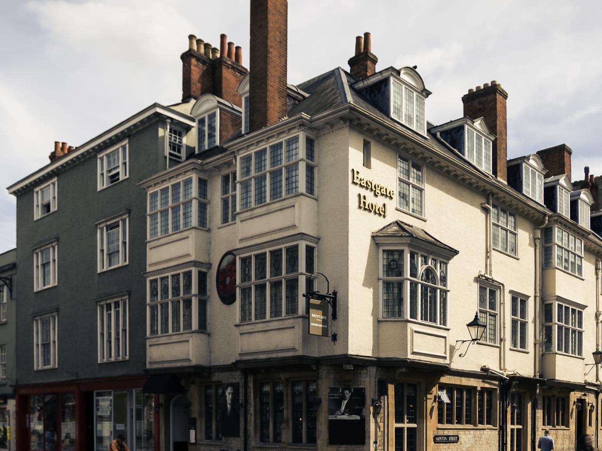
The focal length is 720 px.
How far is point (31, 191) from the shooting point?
3715 cm

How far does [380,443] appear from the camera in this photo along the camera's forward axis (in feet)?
70.1

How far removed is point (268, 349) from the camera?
22.0m

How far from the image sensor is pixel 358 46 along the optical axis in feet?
96.6

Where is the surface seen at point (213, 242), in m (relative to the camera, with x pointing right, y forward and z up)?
(-3.07, 25.36, -0.59)

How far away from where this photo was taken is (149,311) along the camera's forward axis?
1060 inches

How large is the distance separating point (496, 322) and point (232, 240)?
11057 millimetres

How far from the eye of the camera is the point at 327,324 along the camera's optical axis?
20.8 metres

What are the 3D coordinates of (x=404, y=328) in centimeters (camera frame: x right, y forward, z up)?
(310, 2158, -308)

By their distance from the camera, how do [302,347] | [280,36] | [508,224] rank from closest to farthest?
[302,347] → [280,36] → [508,224]

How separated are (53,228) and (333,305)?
1936 centimetres

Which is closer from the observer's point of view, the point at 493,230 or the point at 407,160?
the point at 407,160

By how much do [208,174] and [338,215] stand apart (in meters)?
6.47

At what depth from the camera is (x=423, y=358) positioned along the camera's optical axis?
72.5 ft

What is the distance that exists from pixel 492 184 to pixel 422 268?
668cm

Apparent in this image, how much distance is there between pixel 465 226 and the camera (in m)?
26.8

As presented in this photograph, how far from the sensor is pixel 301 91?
28098mm

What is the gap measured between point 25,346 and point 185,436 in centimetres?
1339

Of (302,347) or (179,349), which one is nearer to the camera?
(302,347)

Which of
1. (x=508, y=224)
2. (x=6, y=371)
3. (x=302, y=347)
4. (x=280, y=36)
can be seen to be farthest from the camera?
(x=6, y=371)

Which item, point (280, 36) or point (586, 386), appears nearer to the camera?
point (280, 36)

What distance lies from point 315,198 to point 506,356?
1121 cm

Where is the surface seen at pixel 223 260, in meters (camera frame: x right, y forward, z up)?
(-2.65, 24.58, -1.19)
